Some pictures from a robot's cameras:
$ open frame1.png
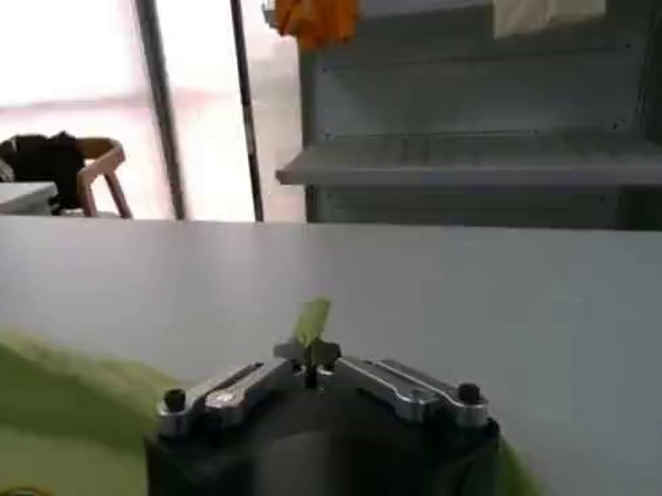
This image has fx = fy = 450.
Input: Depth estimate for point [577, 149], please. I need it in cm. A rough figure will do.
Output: 110 cm
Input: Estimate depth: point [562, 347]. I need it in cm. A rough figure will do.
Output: 31 cm
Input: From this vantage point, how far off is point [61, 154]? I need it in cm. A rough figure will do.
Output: 170 cm
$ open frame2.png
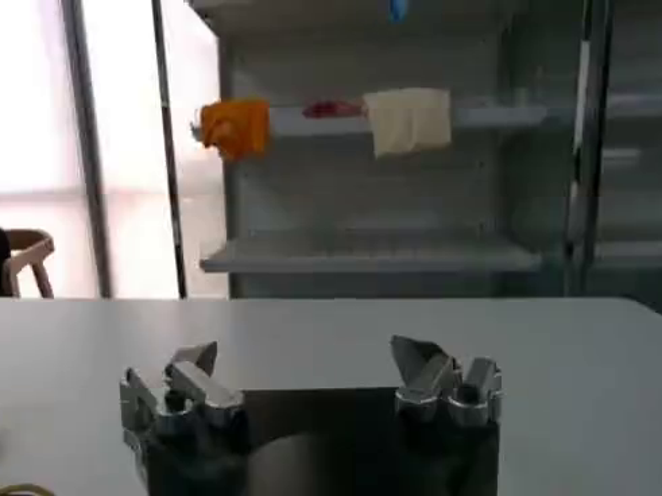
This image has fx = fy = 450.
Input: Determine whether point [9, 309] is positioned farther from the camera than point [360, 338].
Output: Yes
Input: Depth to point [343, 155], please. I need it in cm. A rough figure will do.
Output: 150 cm
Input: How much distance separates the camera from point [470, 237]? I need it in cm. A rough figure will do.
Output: 138 cm
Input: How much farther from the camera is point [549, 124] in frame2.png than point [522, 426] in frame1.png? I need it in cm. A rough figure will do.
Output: 89 cm
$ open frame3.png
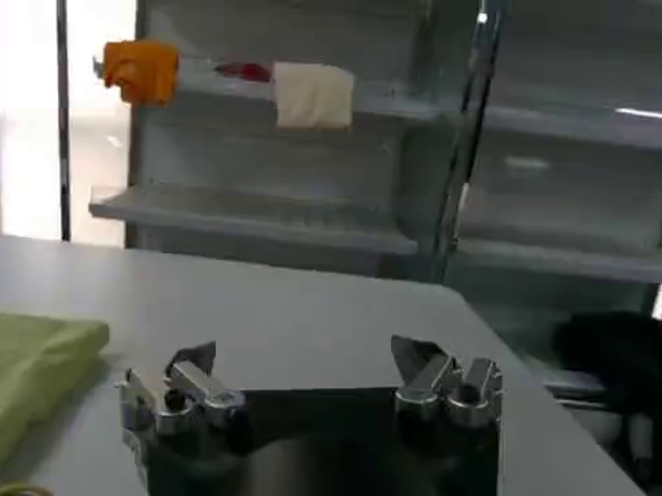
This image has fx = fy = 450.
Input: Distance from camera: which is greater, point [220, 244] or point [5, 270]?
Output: Point [220, 244]
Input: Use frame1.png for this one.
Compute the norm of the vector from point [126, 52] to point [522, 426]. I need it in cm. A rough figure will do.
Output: 199 cm
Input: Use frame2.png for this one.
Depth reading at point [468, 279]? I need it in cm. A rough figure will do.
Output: 151 cm
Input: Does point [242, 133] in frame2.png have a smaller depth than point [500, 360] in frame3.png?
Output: No
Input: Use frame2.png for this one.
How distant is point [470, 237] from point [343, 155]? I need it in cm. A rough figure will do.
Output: 48 cm
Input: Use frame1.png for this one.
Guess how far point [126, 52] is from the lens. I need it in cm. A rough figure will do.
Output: 176 cm
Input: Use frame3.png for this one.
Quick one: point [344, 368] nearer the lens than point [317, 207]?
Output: Yes
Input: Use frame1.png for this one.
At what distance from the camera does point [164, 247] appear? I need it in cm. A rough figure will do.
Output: 52 cm
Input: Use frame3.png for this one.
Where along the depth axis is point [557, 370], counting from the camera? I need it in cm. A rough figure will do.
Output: 143 cm
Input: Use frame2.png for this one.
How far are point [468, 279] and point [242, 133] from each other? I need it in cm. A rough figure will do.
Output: 87 cm
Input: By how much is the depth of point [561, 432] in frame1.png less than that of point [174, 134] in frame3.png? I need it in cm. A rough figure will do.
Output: 124 cm
